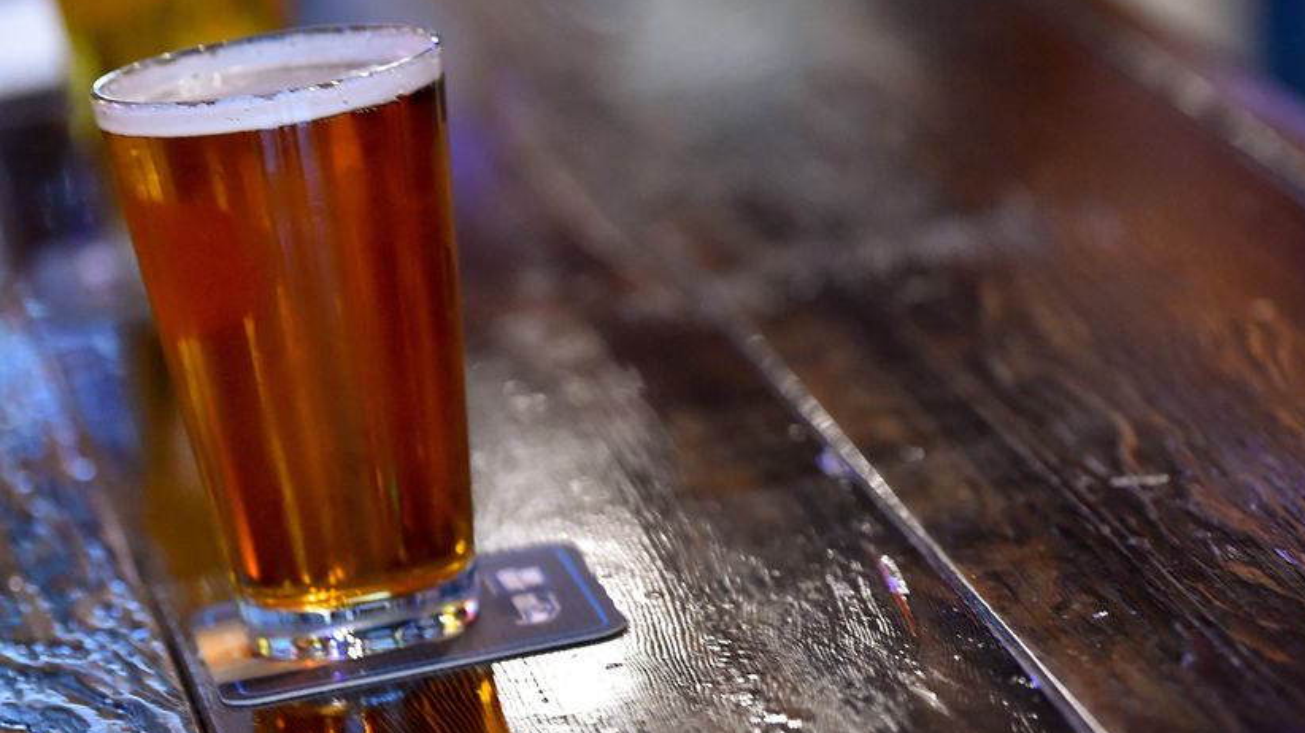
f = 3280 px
Tell me which is bigger: the glass base or the glass rim at <267, 102>. Answer: glass rim
From the image, estimate how long the cardboard coaster really is. Use centimeters. Answer: 10.5
